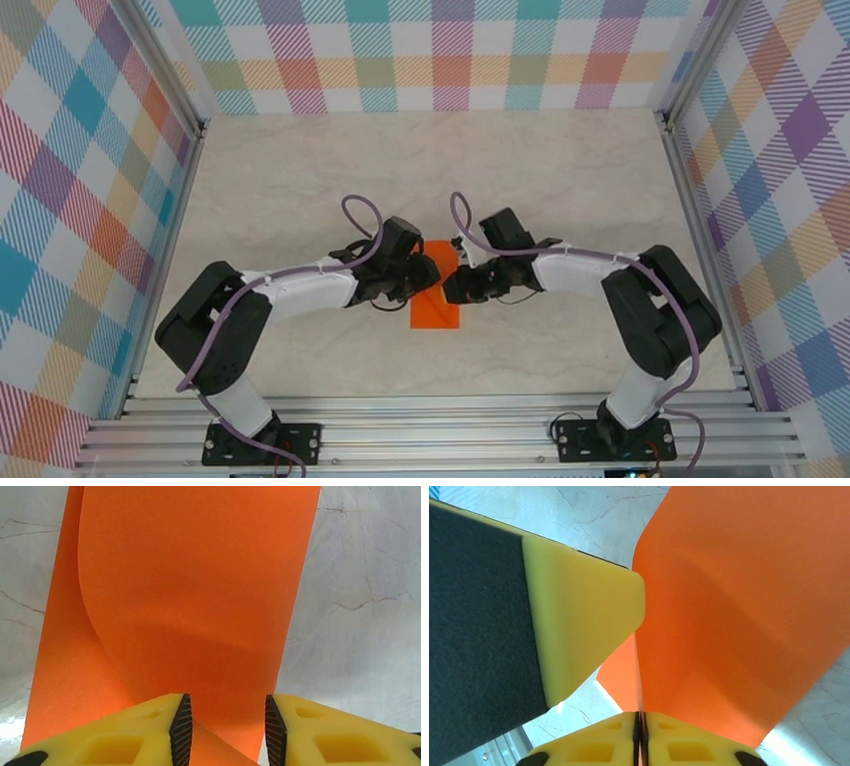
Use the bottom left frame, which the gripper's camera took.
Forward gap along the gripper's axis between gripper tips and the sheet @ (x=202, y=538), in inches? Leave out the unit. 2.0
How much up or down, in tool terms, separates the jaws' aim from the sheet @ (x=202, y=538), in inches? Leave out the unit. Count up as positive. 1.1
The sheet @ (x=202, y=538) sideways from the fingers: how far, in inches? Leave out the unit. Count right as positive. -0.3
